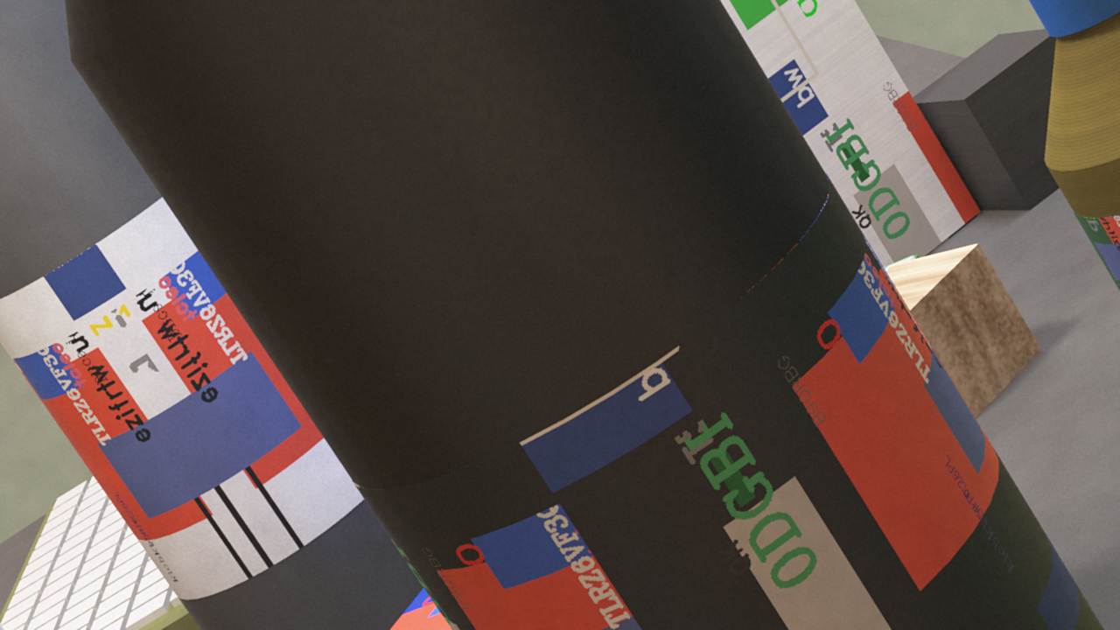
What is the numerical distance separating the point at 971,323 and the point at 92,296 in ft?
0.891

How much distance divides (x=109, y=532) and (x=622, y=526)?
81.1cm

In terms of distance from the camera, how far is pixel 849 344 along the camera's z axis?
429 millimetres

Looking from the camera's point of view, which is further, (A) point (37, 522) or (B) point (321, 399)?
(A) point (37, 522)

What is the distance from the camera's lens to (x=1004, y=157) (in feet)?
3.057

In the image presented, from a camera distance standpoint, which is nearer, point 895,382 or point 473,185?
point 473,185

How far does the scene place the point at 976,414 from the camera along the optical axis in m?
0.796

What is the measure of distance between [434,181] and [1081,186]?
10.32 inches

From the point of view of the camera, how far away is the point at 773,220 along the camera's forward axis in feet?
1.391

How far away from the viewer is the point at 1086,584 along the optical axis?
66.0 cm

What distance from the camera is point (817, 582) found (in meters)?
0.422

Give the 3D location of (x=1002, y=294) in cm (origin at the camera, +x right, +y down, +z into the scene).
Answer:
(12.3, -0.6, 80.9)

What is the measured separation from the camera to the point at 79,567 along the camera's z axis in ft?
3.876

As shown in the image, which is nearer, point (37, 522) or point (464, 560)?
point (464, 560)

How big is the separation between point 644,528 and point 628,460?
10 millimetres

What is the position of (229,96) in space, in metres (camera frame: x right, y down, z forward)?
(-0.046, -0.031, 0.406)

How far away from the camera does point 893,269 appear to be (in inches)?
32.70
